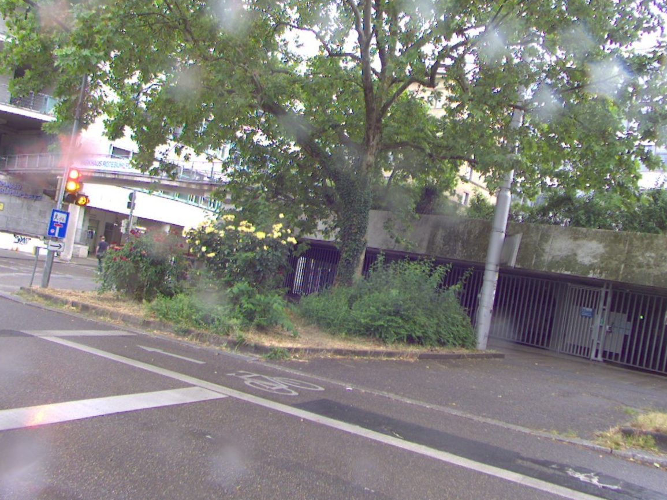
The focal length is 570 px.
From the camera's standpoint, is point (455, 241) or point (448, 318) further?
point (455, 241)

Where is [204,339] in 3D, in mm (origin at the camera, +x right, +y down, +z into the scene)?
(-2313, 1554, 10301)

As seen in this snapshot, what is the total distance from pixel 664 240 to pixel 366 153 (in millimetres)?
9211

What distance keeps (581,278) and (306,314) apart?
31.2 feet

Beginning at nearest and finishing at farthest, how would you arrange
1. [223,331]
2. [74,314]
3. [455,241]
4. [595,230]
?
[223,331]
[74,314]
[595,230]
[455,241]

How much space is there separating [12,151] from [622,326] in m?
44.9

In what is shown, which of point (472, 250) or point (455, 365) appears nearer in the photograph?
point (455, 365)

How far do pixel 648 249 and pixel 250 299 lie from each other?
492 inches

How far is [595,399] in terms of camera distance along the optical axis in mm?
10190

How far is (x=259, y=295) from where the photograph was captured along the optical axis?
37.9 feet

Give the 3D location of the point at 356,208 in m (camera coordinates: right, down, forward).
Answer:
(0.66, -1.12, 16.13)

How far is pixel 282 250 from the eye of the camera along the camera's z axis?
11.2 meters

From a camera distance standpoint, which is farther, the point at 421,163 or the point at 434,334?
the point at 421,163

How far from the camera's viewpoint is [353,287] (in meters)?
15.9

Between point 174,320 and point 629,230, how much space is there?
1405cm

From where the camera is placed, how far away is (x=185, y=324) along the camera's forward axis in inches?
420

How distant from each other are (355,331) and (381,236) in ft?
36.5

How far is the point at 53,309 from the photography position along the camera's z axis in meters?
12.0

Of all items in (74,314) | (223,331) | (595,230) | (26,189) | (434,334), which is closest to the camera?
(223,331)

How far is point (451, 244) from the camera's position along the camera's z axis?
21.2 metres

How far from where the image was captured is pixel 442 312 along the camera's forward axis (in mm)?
14090

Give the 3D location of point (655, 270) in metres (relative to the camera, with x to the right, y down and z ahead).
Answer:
(9.54, 0.59, 16.60)

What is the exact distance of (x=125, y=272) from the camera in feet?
43.2
